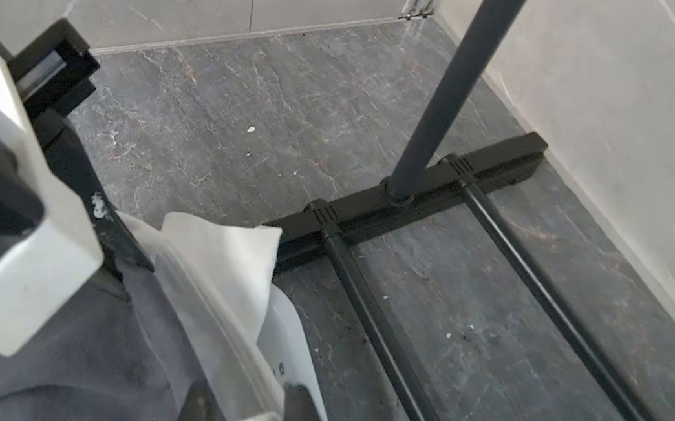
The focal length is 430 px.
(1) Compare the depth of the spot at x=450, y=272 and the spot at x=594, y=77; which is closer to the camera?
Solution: The spot at x=450, y=272 is nearer.
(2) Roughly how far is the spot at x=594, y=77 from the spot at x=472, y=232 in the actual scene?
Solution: I get 21.6 centimetres.
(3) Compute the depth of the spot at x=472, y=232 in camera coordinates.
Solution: Looks like 46.9 centimetres.
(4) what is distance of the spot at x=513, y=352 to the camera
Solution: Roughly 41.5 centimetres.
